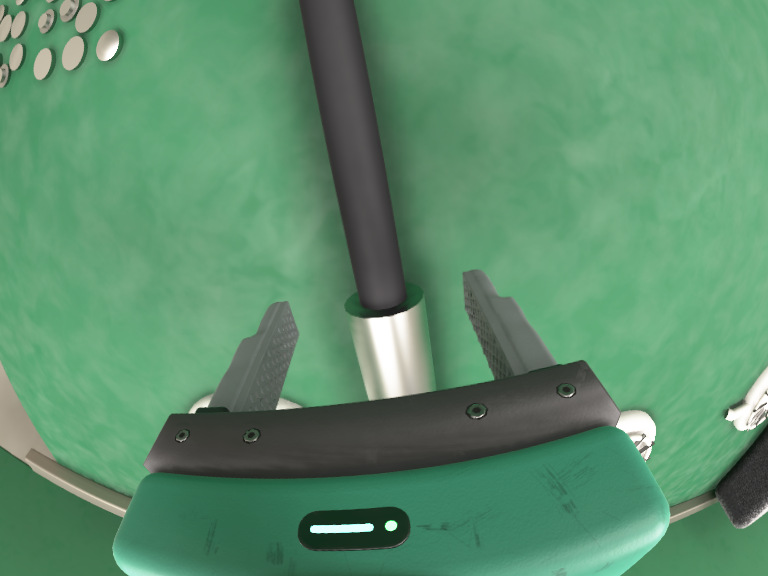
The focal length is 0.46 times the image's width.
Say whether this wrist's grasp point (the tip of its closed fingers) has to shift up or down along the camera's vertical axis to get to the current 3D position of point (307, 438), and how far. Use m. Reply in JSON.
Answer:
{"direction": "down", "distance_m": 0.025}

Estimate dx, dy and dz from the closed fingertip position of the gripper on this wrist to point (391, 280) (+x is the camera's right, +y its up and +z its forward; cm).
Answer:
(0.8, 1.2, 4.9)

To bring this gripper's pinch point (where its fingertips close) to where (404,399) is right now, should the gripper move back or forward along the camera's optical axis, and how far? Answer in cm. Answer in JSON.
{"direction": "back", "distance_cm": 8.9}

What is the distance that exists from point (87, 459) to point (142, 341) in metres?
0.382

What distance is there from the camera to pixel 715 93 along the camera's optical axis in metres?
0.179

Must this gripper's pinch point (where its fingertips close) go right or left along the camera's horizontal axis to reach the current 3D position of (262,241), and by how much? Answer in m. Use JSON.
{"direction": "left", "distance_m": 0.085}

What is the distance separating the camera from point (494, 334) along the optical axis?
0.112 meters

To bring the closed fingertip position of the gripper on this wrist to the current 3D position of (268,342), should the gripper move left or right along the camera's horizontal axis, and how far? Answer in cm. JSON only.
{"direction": "left", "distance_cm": 4.2}

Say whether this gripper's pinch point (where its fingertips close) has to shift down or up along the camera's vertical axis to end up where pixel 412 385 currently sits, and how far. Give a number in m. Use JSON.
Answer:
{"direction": "down", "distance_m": 0.059}

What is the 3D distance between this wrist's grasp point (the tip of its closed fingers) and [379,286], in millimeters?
49

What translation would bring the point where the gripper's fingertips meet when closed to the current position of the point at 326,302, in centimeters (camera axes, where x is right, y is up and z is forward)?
(-4.1, -0.3, 10.0)

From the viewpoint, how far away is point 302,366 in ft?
0.959

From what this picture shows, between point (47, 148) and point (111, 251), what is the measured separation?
12.4 centimetres

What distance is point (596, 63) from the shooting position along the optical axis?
18.3cm

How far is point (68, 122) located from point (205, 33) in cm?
14.9

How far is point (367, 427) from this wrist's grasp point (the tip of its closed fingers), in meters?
0.097

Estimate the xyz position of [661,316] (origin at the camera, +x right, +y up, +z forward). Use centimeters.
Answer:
(28.6, -2.9, 28.1)

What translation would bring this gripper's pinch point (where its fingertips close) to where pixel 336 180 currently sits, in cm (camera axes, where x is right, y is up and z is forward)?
(-2.4, 6.9, 2.8)

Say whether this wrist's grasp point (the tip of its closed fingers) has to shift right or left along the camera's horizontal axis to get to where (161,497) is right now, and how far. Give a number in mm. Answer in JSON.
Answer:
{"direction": "left", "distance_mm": 44}

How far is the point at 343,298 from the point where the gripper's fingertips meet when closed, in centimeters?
10.3
